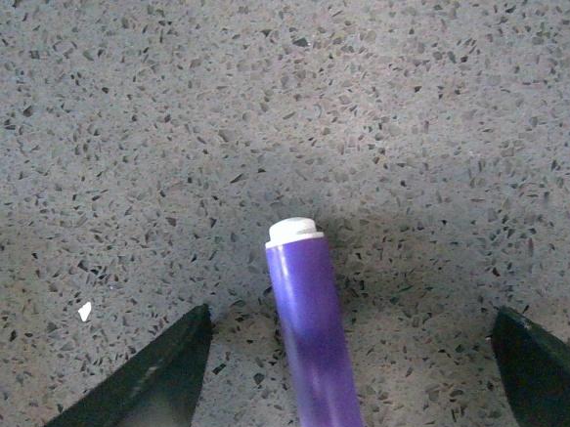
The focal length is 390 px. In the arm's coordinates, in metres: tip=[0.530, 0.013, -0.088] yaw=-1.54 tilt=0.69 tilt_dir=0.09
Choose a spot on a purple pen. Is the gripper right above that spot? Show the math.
Purple pen: at (296, 249)
Where the gripper would land: (346, 322)
Gap right in the picture ≈ -0.013 m
Gap up in the picture ≈ 0.016 m
Picture right, in the arm's axes = (cos(yaw), sin(yaw)) = (cos(-1.54), sin(-1.54)) = (0.031, -1.000)
Picture up, in the arm's axes = (-sin(yaw), cos(yaw)) = (1.000, 0.031)
Move = gap right × picture right + gap up × picture up = -0.013 × (0.031, -1.000) + 0.016 × (1.000, 0.031) = (0.016, 0.013) m
Target = tip + move = (0.530, 0.013) + (0.016, 0.013) = (0.546, 0.026) m
Length of the move = √(0.016² + 0.013²) = 0.021 m
Lined up (within 0.02 m)? 0.021 ≥ 0.02, so no
